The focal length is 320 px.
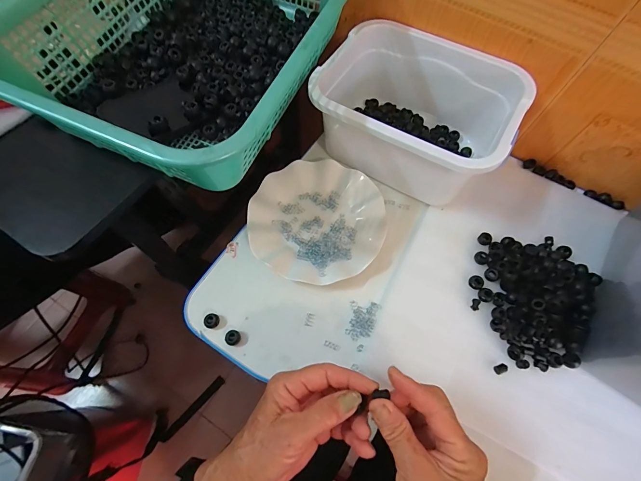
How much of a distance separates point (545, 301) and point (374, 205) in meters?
0.239

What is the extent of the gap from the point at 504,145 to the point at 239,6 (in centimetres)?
41.3

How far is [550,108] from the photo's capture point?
17.19 inches

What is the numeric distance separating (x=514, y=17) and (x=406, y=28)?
0.431 ft

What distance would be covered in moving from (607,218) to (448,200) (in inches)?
9.60

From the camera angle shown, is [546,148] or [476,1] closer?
[476,1]

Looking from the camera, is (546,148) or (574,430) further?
(546,148)

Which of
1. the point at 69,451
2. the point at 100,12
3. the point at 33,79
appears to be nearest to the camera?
the point at 33,79

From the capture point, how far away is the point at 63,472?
22.50 inches

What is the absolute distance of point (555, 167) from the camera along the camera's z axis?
1.620 feet

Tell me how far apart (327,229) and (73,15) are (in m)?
0.388

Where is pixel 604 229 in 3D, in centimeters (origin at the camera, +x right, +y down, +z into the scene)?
(41.0, -1.6, 46.2)

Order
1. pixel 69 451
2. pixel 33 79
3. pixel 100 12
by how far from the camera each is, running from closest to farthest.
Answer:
pixel 33 79 < pixel 100 12 < pixel 69 451

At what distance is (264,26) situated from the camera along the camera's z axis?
17.22 inches

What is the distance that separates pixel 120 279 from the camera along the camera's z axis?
104.7cm

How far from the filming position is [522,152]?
50.2cm

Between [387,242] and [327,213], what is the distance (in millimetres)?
94

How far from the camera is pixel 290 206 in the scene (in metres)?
0.458

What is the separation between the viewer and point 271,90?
0.283 meters

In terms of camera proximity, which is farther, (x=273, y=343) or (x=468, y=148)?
(x=468, y=148)

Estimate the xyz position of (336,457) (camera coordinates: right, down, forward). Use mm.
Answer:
(25, 331, 488)

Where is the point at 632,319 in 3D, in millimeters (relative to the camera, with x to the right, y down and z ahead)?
(311, 79, 319)

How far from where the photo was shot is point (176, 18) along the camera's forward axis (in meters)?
0.444
